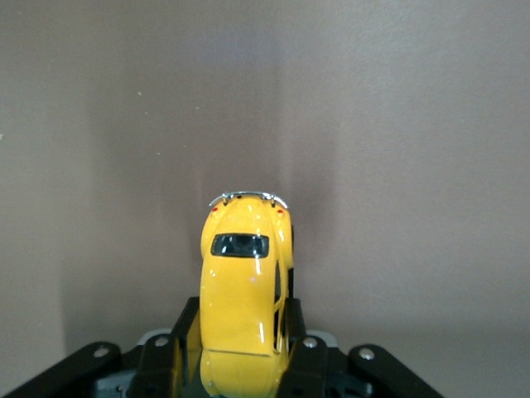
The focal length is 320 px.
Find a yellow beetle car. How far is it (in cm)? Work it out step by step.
Position in the image: (247, 232)
Opposite edges: (199, 294), (289, 295)
Span in pixels = sqrt((289 - 199)**2 + (295 - 294)**2) = 90 px
Actual span ~ 4.2 cm
Depth = focal length * actual span / span in pixels = 320 * 4.2 / 90 = 14.9 cm
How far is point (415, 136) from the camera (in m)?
0.172
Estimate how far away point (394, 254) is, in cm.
17.8
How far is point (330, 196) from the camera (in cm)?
17.9
